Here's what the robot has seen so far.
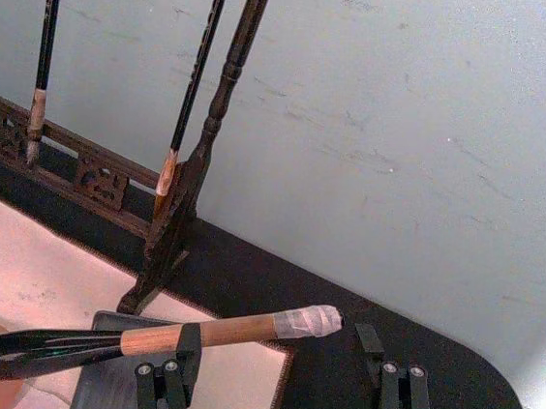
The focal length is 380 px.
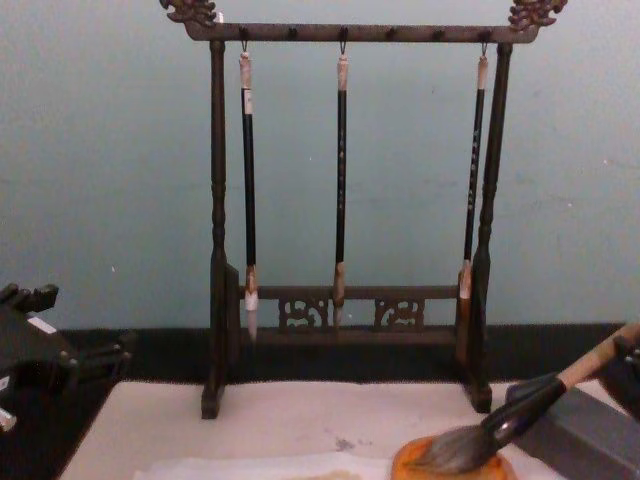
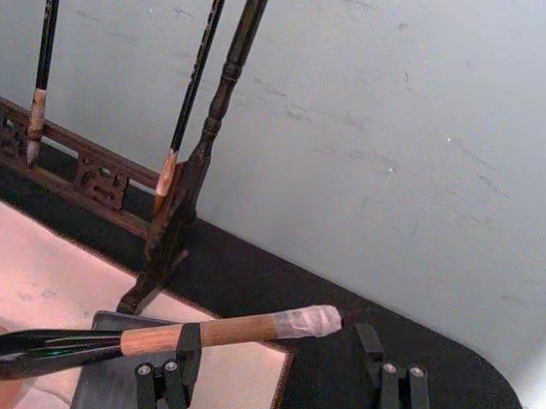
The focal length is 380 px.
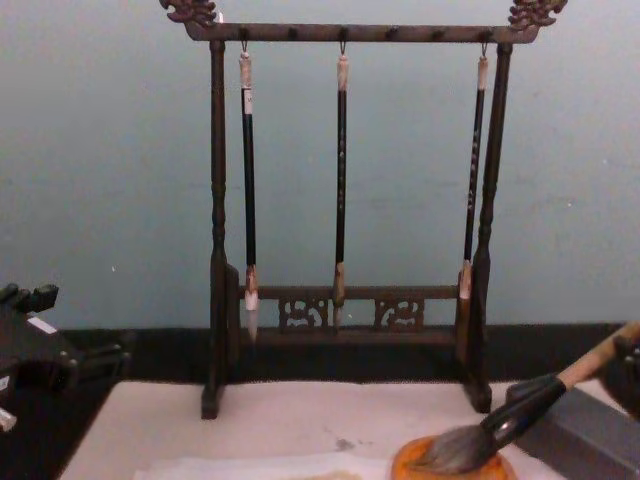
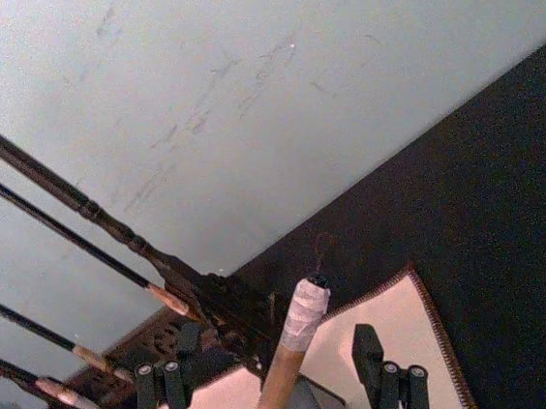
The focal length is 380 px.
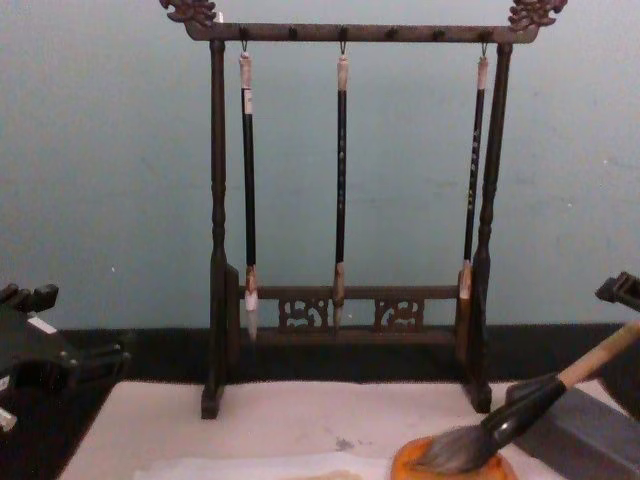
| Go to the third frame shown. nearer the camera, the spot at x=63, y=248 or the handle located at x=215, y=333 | the handle located at x=215, y=333 |
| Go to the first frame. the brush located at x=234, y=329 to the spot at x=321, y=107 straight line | 285 mm |
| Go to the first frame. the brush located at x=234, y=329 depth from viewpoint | 191 mm |
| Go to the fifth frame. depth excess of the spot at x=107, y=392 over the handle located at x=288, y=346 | 223 mm |
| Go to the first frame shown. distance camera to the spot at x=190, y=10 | 411 mm |
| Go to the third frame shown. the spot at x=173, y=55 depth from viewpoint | 432 mm |
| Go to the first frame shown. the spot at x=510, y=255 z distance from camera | 412 mm |
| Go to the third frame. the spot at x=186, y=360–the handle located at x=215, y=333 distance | 52 mm |
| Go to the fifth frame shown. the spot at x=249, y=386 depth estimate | 335 mm |
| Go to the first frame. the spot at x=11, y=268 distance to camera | 296 mm |
